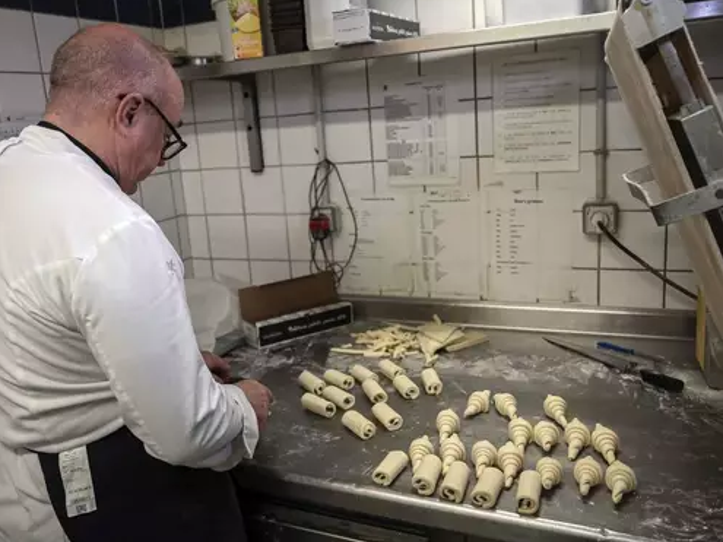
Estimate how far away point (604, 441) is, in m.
1.035
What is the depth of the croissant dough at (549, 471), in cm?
97.1
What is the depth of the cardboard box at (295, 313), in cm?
169.7
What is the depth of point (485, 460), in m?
1.026
